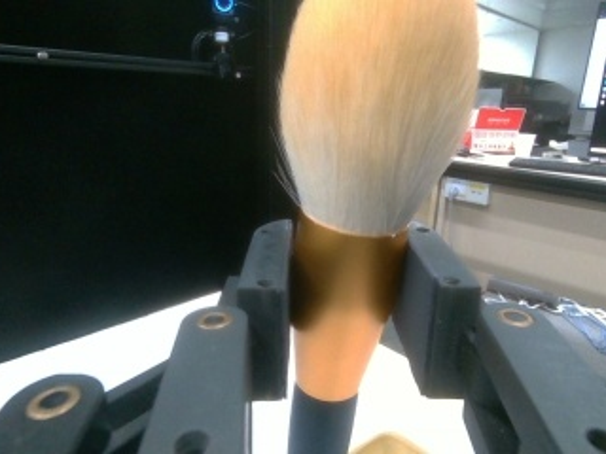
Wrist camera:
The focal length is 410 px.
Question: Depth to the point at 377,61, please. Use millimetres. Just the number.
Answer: 66

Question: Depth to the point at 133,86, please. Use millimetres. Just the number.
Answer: 1195

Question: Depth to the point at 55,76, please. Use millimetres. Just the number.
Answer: 1064

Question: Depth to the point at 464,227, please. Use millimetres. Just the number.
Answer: 1507

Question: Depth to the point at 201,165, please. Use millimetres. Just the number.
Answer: 1406

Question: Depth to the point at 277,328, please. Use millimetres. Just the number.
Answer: 77

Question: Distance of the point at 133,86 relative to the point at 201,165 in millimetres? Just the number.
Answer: 327

